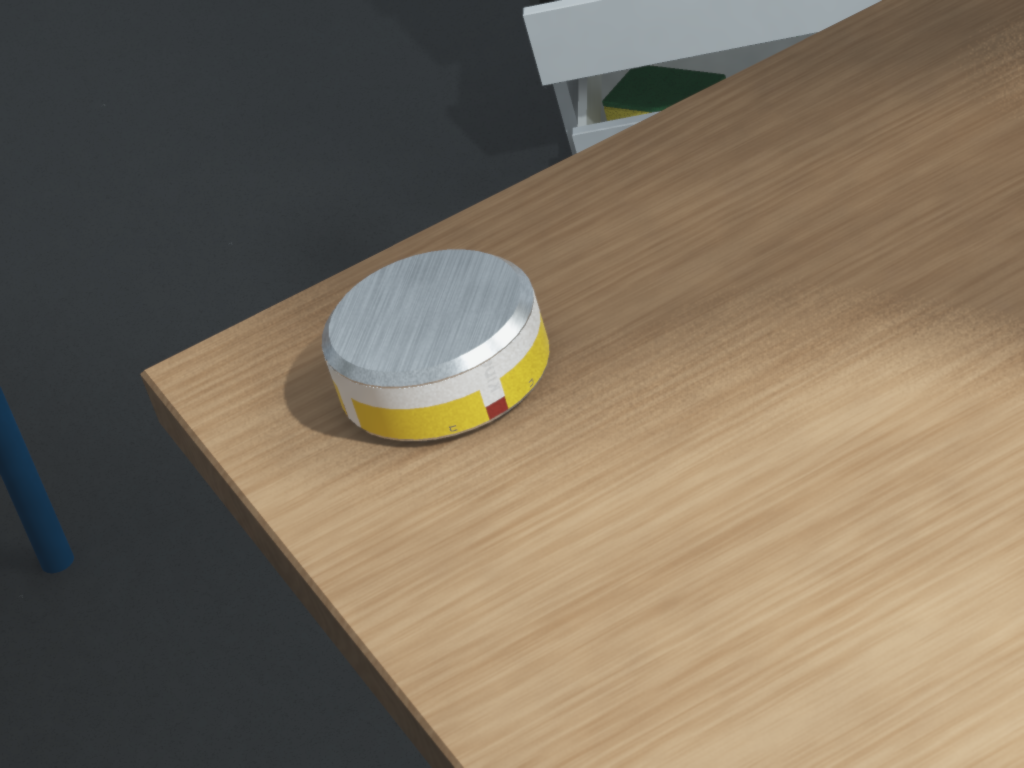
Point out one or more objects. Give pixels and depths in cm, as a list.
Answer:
- can (436, 345): 118.2 cm

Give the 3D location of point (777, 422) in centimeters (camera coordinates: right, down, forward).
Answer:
(9.8, 1.4, 115.2)

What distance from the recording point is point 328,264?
281.7 centimetres

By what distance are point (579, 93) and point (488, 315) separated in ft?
5.364

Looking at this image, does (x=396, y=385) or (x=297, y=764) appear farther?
(x=297, y=764)

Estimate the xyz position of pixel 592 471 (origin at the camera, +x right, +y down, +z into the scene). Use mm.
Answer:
(30, 33, 1156)

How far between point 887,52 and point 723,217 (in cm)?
12.5

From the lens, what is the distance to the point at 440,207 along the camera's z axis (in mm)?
2846

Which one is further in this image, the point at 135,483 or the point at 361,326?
the point at 135,483

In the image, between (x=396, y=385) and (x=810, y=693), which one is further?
(x=396, y=385)

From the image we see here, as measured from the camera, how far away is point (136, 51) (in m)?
3.219

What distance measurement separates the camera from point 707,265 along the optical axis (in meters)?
1.241

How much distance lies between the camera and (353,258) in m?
2.815

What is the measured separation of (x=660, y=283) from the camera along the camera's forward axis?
1.240m

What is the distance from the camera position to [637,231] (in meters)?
1.272

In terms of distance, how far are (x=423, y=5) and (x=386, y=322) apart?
1.980m

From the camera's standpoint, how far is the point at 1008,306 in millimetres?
1173

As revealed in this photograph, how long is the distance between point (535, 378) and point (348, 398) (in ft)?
0.238
